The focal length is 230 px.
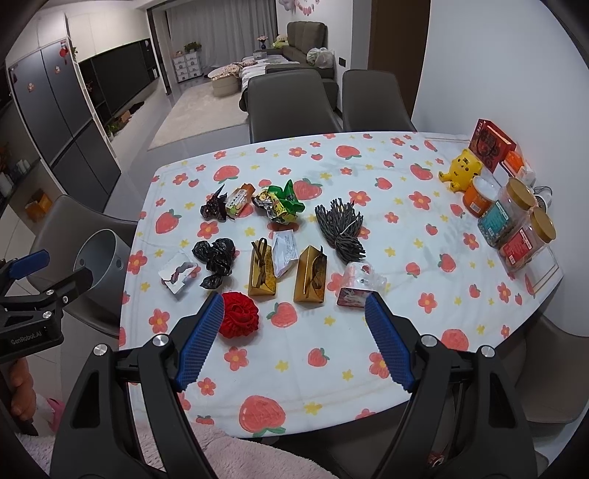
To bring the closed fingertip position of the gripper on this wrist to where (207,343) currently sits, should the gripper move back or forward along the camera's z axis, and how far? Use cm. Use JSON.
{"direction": "back", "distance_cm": 3.3}

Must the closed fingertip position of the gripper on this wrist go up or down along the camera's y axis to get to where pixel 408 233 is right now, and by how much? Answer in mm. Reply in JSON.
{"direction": "up", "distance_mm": 44}

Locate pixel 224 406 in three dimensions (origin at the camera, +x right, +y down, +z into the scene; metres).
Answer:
(-0.118, 0.285, 0.290)

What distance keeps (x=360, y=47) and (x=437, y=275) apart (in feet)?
7.198

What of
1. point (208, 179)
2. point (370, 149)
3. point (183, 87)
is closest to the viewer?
point (208, 179)

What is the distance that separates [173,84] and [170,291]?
19.071 feet

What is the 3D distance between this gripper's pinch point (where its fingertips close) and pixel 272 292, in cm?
27.7

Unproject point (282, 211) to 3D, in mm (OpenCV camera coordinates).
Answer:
(-23, -50, 441)

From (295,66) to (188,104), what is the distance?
6.601 feet

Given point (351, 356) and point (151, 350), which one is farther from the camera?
point (351, 356)

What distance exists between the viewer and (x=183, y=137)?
7.414ft

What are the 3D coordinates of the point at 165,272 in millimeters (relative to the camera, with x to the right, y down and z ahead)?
(-265, 74, 411)

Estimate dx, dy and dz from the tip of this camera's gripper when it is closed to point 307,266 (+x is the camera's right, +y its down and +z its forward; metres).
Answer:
(0.022, 0.015, 0.262)

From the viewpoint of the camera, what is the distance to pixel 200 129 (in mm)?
2325

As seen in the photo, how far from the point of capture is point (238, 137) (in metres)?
2.121

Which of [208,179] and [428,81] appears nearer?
[208,179]

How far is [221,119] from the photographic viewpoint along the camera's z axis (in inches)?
95.88

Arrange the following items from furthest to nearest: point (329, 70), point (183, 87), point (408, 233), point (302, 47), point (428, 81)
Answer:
point (183, 87)
point (302, 47)
point (329, 70)
point (428, 81)
point (408, 233)

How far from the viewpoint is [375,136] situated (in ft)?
2.354

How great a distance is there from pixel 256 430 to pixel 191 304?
0.874ft

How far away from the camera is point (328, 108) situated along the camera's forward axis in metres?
1.027

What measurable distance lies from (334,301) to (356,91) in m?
1.091

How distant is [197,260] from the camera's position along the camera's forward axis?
459 millimetres

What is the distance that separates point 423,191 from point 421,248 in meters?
0.200

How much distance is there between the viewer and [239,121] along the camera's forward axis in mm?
2343

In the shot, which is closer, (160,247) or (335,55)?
(160,247)

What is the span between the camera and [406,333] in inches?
3.22
